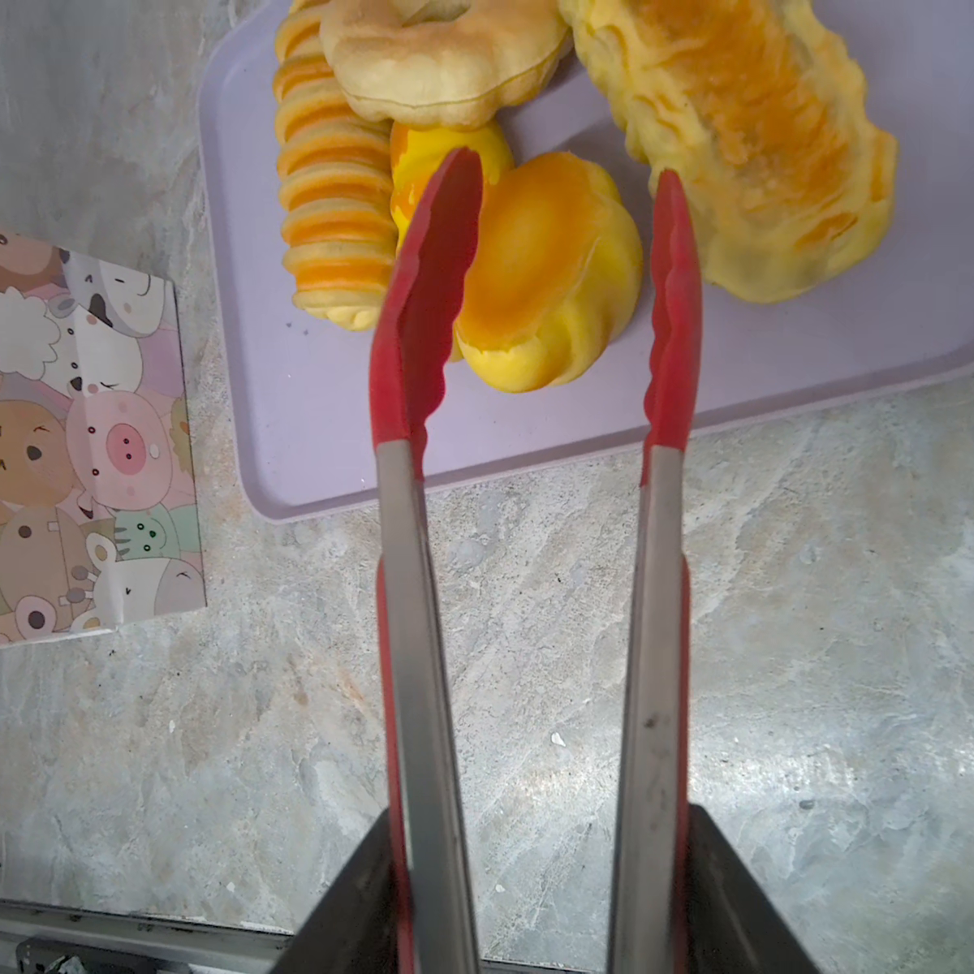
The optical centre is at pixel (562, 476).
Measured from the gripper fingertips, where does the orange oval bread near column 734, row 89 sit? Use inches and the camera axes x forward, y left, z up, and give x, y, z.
(3.0, -2.4, 7.0)
